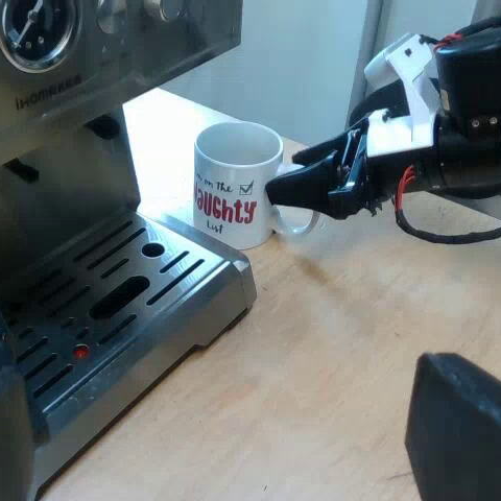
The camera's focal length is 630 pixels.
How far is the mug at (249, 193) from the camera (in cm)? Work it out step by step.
Real size ~ 11.7 cm
Endpoints: (233, 123), (261, 243)
Size in pixels = sqrt((261 - 233)**2 + (243 - 123)**2) = 123 px
Distance from the camera = focal length * real size / size in pixels = 630 * 11.7 / 123 = 59.9 cm
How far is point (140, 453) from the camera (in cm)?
43.2
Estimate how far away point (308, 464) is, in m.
0.429
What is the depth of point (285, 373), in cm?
48.8
